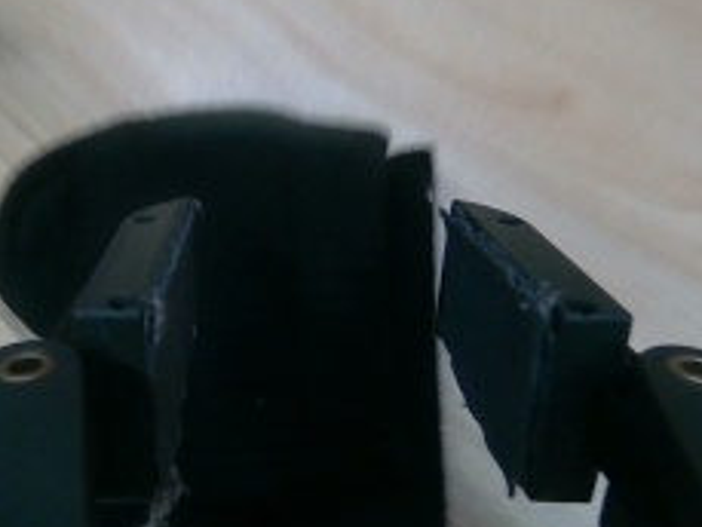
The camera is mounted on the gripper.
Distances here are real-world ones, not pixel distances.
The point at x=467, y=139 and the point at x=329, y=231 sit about 5.0cm from each other.
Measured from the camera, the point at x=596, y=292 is 7.9cm away.
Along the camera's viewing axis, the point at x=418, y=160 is 16.6cm out.
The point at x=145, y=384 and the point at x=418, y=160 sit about 10.9cm from each other.
